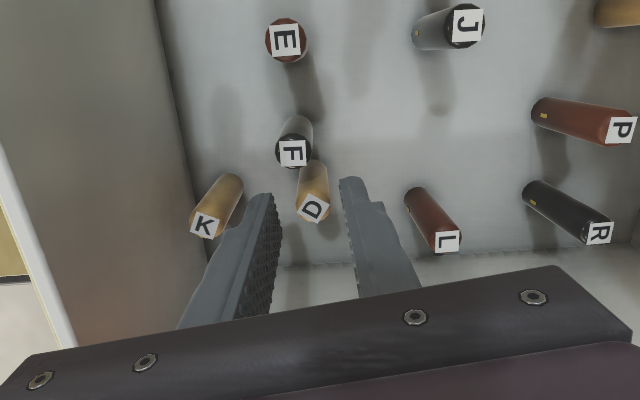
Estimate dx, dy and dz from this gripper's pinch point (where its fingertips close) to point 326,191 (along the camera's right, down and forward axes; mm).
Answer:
(8, -8, 4)

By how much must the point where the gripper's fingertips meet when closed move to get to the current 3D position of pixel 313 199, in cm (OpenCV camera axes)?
(0.2, -0.4, -0.4)

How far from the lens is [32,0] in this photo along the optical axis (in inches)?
4.52

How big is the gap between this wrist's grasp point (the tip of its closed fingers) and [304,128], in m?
0.041

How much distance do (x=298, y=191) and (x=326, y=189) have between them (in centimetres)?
1.5

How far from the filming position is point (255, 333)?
7.1 centimetres

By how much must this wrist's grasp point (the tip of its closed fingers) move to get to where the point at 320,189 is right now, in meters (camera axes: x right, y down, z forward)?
(0.005, -0.009, 0.000)

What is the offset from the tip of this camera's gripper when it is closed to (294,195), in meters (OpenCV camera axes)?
(-0.012, -0.007, 0.059)

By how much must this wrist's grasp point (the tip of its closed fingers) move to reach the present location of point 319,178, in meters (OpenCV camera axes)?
(0.005, -0.015, 0.016)

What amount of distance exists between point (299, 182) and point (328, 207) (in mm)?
30

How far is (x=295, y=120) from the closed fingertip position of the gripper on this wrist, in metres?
0.053

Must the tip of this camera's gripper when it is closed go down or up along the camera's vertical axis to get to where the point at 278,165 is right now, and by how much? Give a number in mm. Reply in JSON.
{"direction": "up", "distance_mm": 26}

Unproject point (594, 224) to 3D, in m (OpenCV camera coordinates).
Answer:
(0.139, 0.012, 0.189)

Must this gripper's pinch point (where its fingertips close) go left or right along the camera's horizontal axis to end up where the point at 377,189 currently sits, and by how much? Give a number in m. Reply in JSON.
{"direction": "right", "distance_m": 0.043}

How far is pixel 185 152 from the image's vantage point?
0.234m

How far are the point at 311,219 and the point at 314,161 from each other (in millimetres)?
57

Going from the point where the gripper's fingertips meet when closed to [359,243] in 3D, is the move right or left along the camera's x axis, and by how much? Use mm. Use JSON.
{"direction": "right", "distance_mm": 17}

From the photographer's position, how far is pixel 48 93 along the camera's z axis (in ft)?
0.390

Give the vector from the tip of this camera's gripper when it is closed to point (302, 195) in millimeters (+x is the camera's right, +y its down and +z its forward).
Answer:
(-4, -6, -3)

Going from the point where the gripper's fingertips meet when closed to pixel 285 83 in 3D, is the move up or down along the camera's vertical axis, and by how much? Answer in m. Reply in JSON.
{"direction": "up", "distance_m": 0.072}
